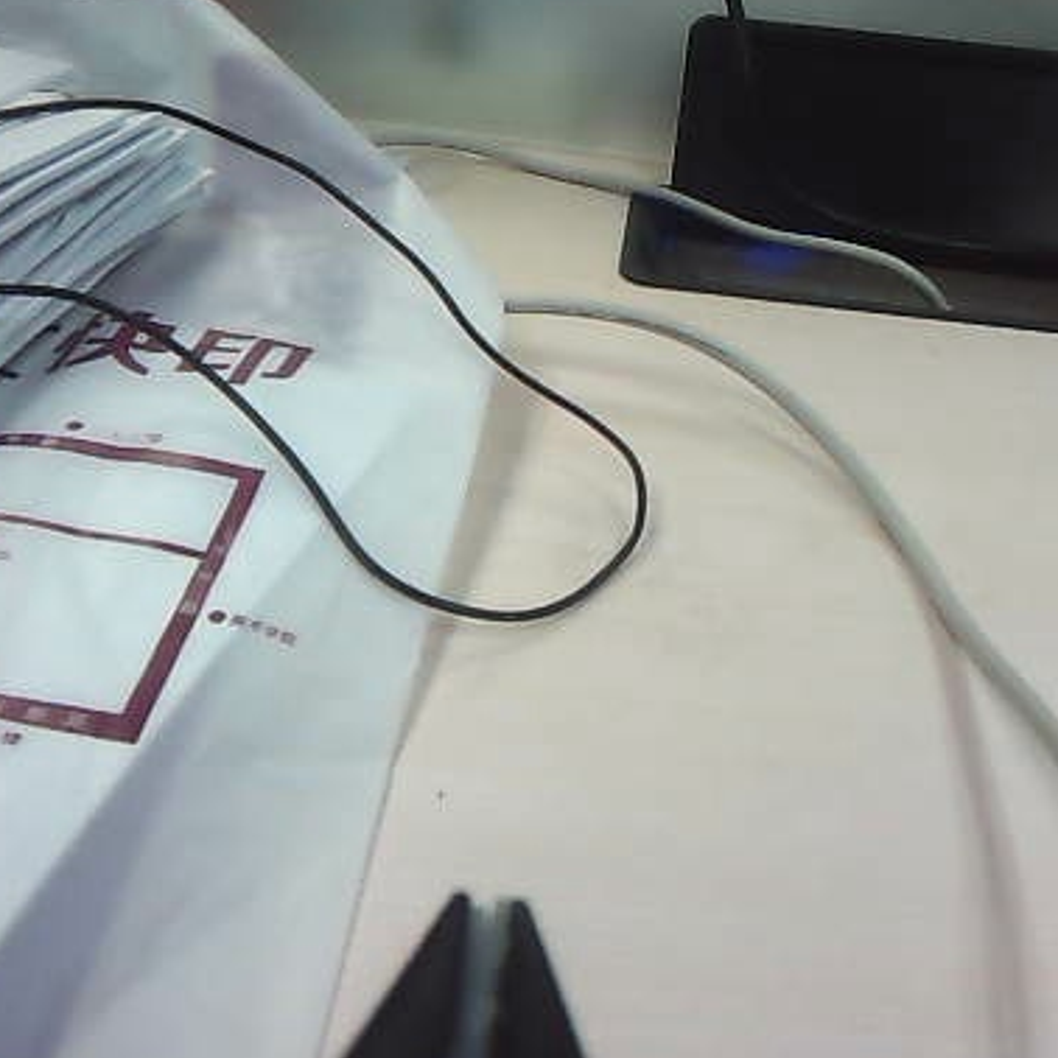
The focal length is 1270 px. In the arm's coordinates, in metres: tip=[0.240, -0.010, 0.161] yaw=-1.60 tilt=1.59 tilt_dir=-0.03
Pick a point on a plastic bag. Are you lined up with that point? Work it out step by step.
Plastic bag: at (57, 661)
Where the gripper would land if it went straight down: below the picture
Offset right in the picture ≈ -0.112 m
Offset up in the picture ≈ 0.161 m
Picture right, in the arm's axes = (cos(yaw), sin(yaw)) = (cos(-1.60), sin(-1.60)) = (-0.029, -1.000)
Picture up, in the arm's axes = (-sin(yaw), cos(yaw)) = (1.000, -0.029)
Move = offset right × picture right + offset up × picture up = -0.112 × (-0.029, -1.000) + 0.161 × (1.000, -0.029) = (0.164, 0.107) m
Target = tip + move = (0.240, -0.010) + (0.164, 0.107) = (0.404, 0.097) m
Length of the move = √(0.164² + 0.107²) = 0.196 m
Lined up (within 0.02 m)? 0.196 ≥ 0.02, so no
